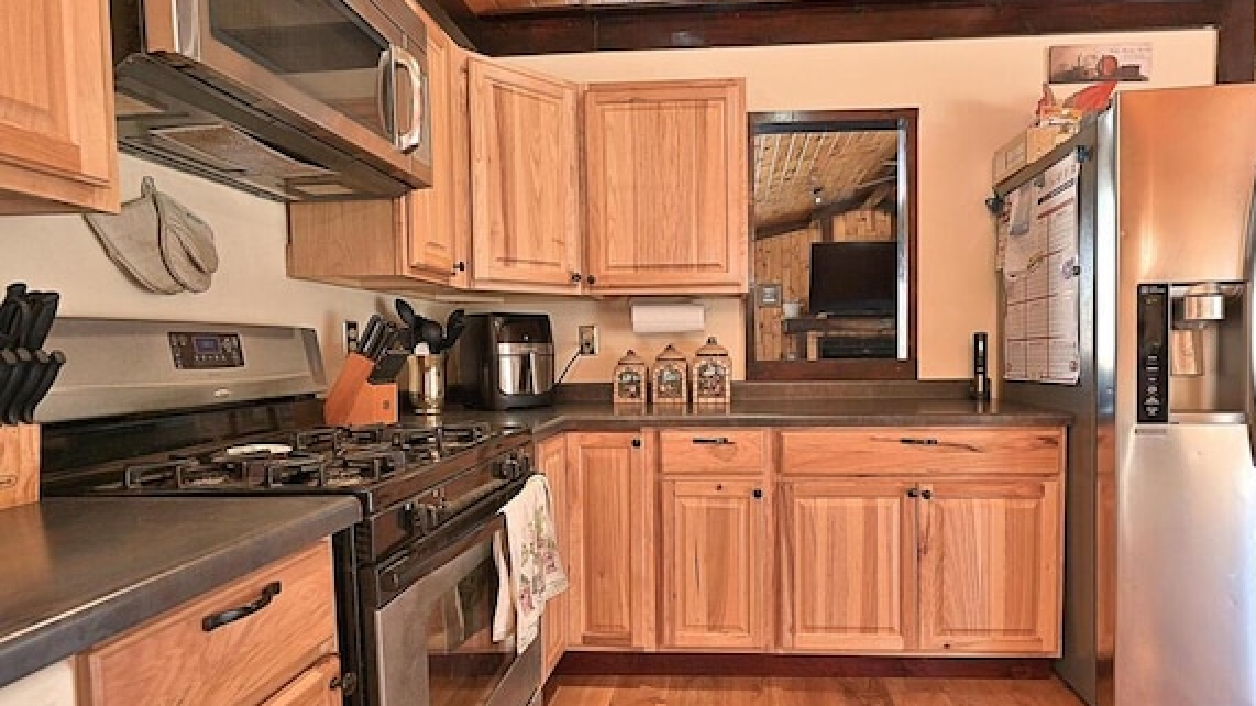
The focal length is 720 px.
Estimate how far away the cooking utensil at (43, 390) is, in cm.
110.9
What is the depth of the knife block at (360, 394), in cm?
191.7
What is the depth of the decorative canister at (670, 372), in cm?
272.3
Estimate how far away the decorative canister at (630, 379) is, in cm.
271.3
